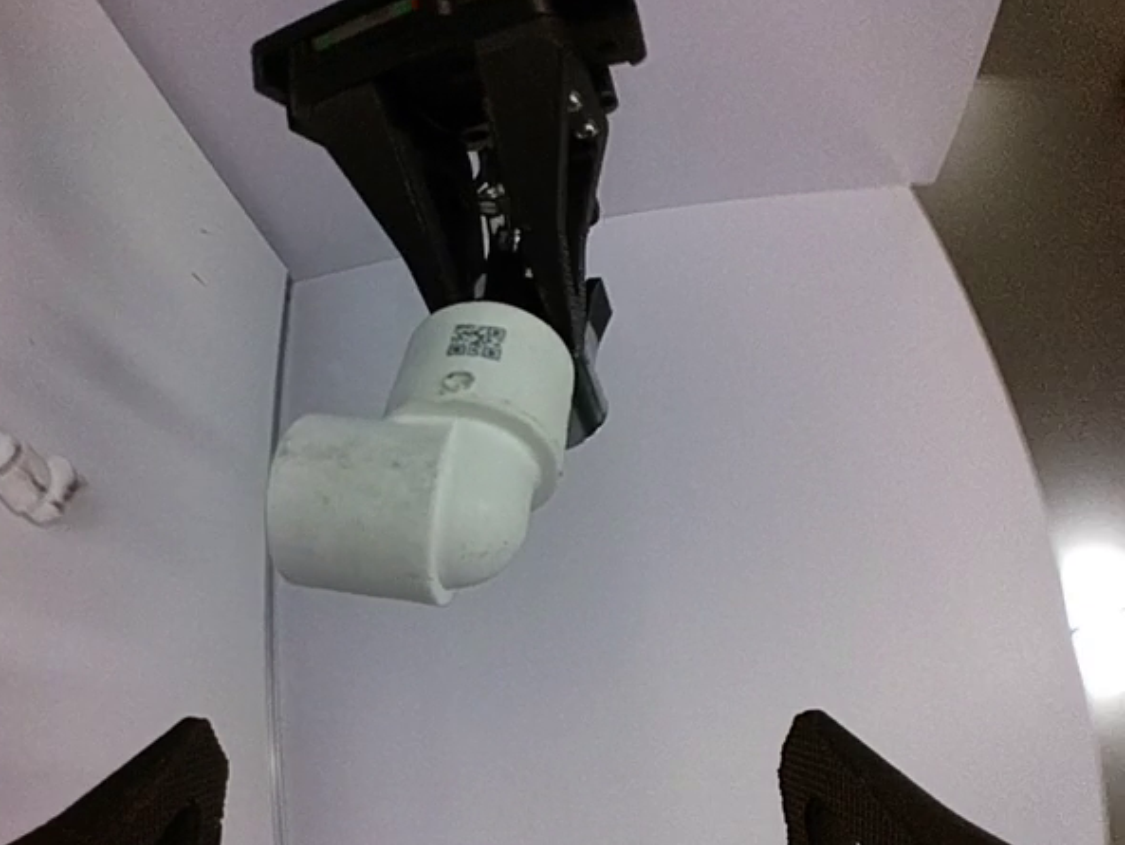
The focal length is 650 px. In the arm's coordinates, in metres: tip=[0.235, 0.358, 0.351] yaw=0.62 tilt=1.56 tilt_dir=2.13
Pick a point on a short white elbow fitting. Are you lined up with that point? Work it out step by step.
Short white elbow fitting: at (410, 506)
Where the gripper would land if it went straight down: left of the image
Gap right in the image ~ -0.032 m, ignoring height (the point only appears right of the landing spot because of the viewpoint)
Gap up in the image ~ 0.025 m
Image right, in the arm's axes = (cos(yaw), sin(yaw)) = (cos(0.62), sin(0.62)) = (0.814, 0.581)
Image up, in the arm's axes = (-sin(yaw), cos(yaw)) = (-0.581, 0.814)
Move = gap right * image right + gap up * image up = -0.032 * (0.814, 0.581) + 0.025 * (-0.581, 0.814) = (-0.041, 0.002) m
Target = tip + move = (0.235, 0.358) + (-0.041, 0.002) = (0.194, 0.360) m
Length of the move = sqrt((-0.041)**2 + 0.002**2) = 0.041 m
Lined up (within 0.02 m)? 0.041 >= 0.02, so no
